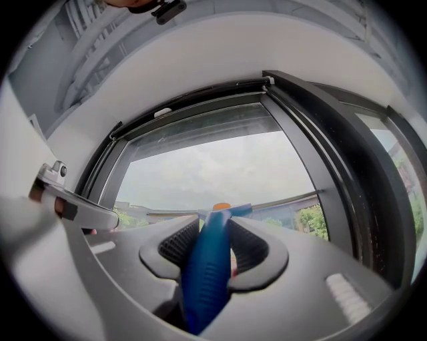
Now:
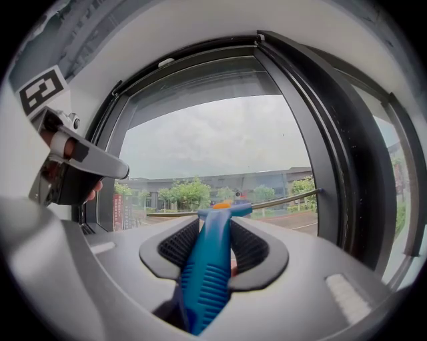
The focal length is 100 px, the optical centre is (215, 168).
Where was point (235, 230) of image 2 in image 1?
on the gripper
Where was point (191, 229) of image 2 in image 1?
on the gripper
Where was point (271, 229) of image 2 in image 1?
on the gripper
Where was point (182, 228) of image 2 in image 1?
on the gripper
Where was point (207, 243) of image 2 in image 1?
on the gripper
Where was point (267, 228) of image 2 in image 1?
on the gripper
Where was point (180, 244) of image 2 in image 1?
on the gripper
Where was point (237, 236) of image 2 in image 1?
on the gripper
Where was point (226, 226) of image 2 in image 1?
on the gripper
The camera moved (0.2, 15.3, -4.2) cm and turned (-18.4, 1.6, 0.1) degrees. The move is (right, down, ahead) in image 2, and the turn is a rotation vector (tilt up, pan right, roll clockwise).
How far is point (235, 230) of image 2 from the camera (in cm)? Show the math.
In image 1: it moves with the camera, so can't triangulate
Depth by eye ~ 8.6 cm
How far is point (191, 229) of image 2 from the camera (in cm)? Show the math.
In image 1: it moves with the camera, so can't triangulate
Depth by eye ~ 8.4 cm
